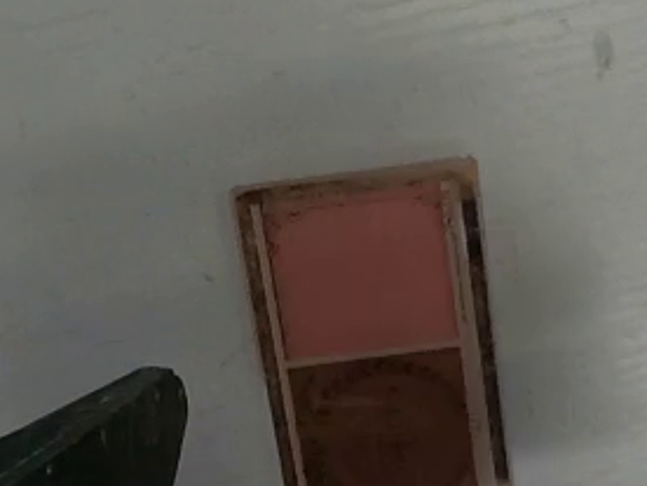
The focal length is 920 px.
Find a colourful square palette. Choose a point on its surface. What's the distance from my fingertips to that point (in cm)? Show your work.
Where the fingertips would meet: pixel (427, 394), depth ≈ 14.9 cm
Colourful square palette: pixel (362, 259), depth ≈ 18.4 cm
Forward = object depth - fingertip depth = 18.4 - 14.9 = 3.5 cm
Right of the fingertips ≈ -1.4 cm
Down from the fingertips ≈ -2.3 cm
Total distance = √(forward² + right² + down²) = √(3.5² + (-1.4)² + (-2.3)²) = 4.4 cm
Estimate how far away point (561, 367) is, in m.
0.191
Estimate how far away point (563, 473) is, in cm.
19.6
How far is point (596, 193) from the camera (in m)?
0.184
